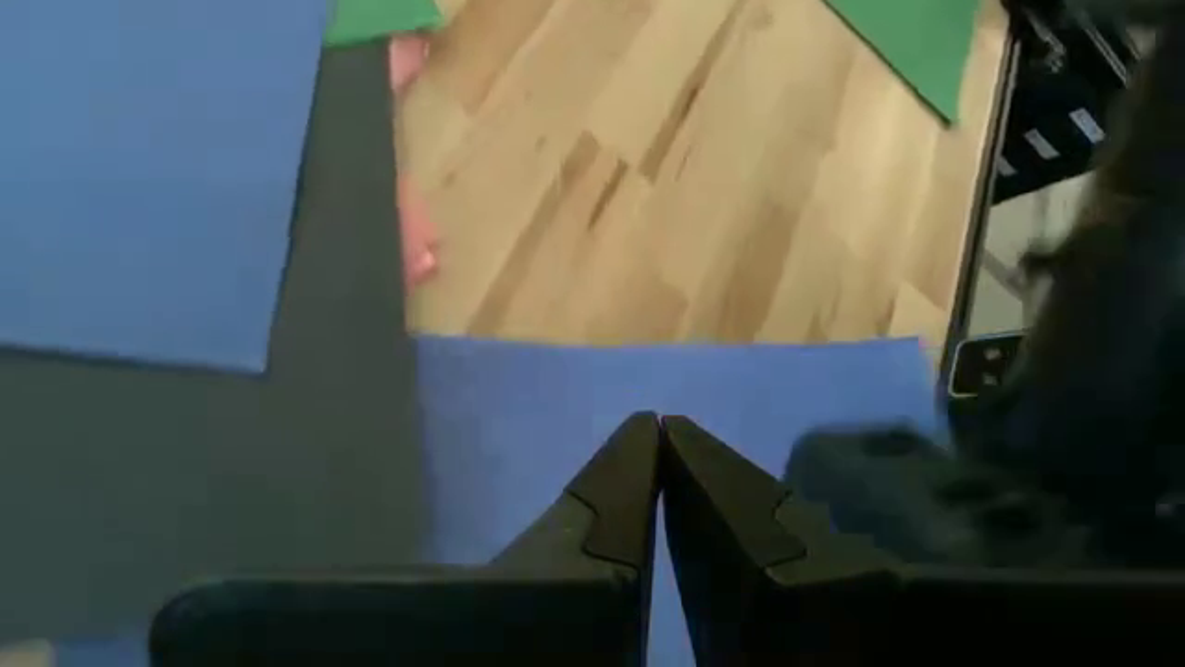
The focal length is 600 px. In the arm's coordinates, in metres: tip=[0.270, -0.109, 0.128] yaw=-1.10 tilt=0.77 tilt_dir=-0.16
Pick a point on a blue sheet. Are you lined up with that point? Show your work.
Blue sheet: at (158, 86)
Going straight down, the gripper lands at: (447, 468)
Gap right in the image: about -0.106 m
Gap up in the image: about 0.122 m
Image right, in the arm's axes = (cos(yaw), sin(yaw)) = (cos(-1.10), sin(-1.10)) = (0.454, -0.891)
Image up, in the arm's axes = (-sin(yaw), cos(yaw)) = (0.891, 0.454)
Move = gap right * image right + gap up * image up = -0.106 * (0.454, -0.891) + 0.122 * (0.891, 0.454) = (0.061, 0.150) m
New position = tip + move = (0.270, -0.109) + (0.061, 0.150) = (0.331, 0.041) m
Length of the move = sqrt(0.061^2 + 0.150^2) = 0.162 m
Lined up (within 0.02 m)? 0.162 >= 0.02, so no
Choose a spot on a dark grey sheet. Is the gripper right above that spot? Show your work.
Dark grey sheet: at (187, 475)
Going straight down, the gripper lands at: (447, 468)
Gap right in the image: about -0.081 m
Gap up in the image: about -0.004 m
Image right, in the arm's axes = (cos(yaw), sin(yaw)) = (cos(-1.10), sin(-1.10)) = (0.454, -0.891)
Image up, in the arm's axes = (-sin(yaw), cos(yaw)) = (0.891, 0.454)
Move = gap right * image right + gap up * image up = -0.081 * (0.454, -0.891) + (-0.004) * (0.891, 0.454) = (-0.040, 0.070) m
New position = tip + move = (0.270, -0.109) + (-0.040, 0.070) = (0.230, -0.039) m
Length of the move = sqrt((-0.040)^2 + 0.070^2) = 0.081 m
Lined up (within 0.02 m)? 0.081 >= 0.02, so no
